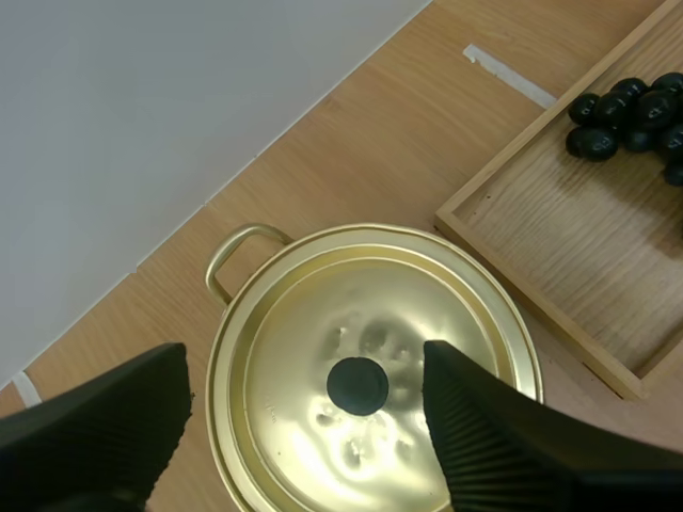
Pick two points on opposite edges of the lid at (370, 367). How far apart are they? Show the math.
Actual size ≈ 16.8 cm
Edge pixels: (208, 369), (539, 366)
Size in pixels = √((539 − 208)² + (369 − 366)²) = 331 px
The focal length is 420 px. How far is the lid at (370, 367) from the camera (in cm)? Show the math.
Depth = focal length × actual size / size in pixels = 420 × 16.8 / 331 = 21.3 cm
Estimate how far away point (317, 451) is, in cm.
20.6
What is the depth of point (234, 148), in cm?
32.6
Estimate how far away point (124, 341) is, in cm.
32.4
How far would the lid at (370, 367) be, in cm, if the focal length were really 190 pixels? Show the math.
Depth = focal length × actual size / size in pixels = 190 × 16.8 / 331 = 9.6 cm
